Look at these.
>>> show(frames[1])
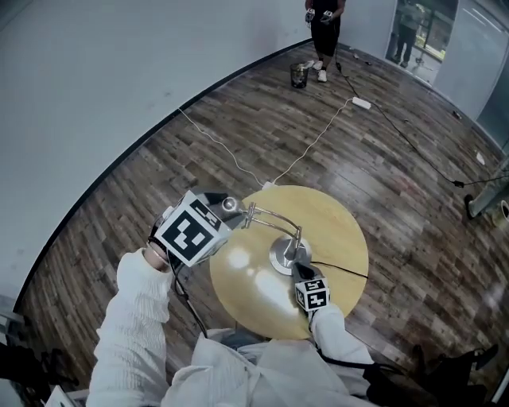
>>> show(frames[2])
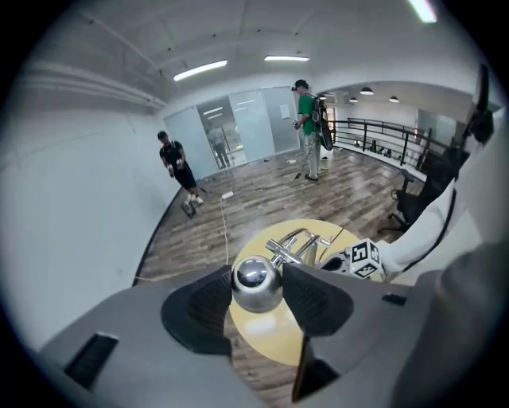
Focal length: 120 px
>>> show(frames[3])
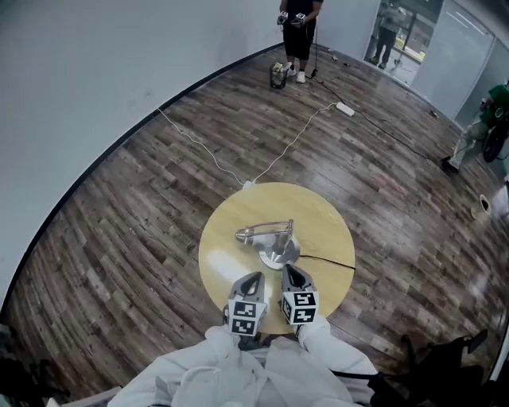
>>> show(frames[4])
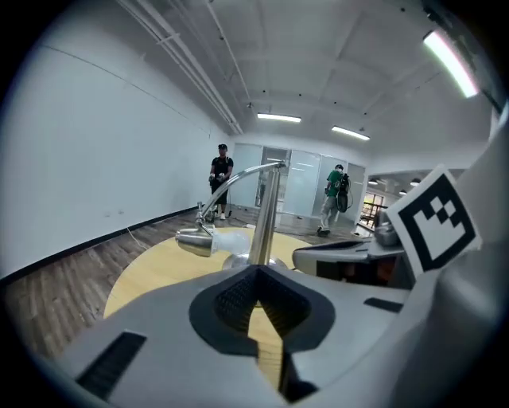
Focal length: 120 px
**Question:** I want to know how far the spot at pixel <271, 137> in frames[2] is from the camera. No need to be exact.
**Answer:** 4.0 metres.

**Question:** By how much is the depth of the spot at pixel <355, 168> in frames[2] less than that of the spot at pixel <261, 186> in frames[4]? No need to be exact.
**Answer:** 2.1 metres.

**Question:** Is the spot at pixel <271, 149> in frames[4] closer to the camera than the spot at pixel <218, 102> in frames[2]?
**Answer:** No.

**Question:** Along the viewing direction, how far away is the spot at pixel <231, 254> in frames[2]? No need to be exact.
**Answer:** 1.4 metres.

